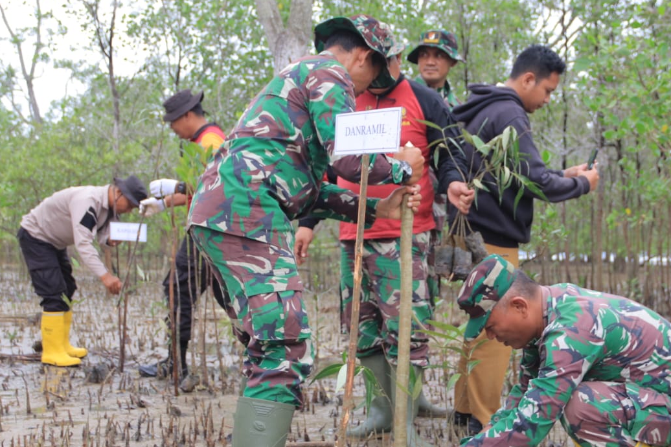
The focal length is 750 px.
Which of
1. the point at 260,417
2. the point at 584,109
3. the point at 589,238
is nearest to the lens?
the point at 260,417

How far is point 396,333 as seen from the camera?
3.56 m

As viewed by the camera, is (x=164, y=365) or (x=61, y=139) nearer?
(x=164, y=365)

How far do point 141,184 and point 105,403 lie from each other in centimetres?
155

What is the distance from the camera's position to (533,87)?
369 cm

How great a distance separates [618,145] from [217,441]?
6.27m

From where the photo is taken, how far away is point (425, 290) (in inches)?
146

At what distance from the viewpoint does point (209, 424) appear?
391 cm

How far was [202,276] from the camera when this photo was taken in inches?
212

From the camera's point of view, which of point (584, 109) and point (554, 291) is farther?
point (584, 109)

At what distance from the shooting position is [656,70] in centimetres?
633

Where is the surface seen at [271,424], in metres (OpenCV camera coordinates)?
(-0.22, 0.71, 2.62)

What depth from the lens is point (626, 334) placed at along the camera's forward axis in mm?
2595

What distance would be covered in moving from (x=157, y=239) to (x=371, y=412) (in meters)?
13.1

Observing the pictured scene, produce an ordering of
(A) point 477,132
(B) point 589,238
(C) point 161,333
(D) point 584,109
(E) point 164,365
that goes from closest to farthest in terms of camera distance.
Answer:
(A) point 477,132 < (E) point 164,365 < (C) point 161,333 < (D) point 584,109 < (B) point 589,238

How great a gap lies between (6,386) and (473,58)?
32.9ft

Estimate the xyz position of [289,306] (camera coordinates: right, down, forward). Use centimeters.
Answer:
(-16, 29, 262)

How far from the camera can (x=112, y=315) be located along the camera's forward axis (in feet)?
29.2

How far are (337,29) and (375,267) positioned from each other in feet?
3.87

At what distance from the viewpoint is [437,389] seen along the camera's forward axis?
5.19 meters

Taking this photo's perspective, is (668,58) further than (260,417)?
Yes

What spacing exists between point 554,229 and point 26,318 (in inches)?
231

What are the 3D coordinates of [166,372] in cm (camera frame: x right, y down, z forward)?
(-121, 108, 539)
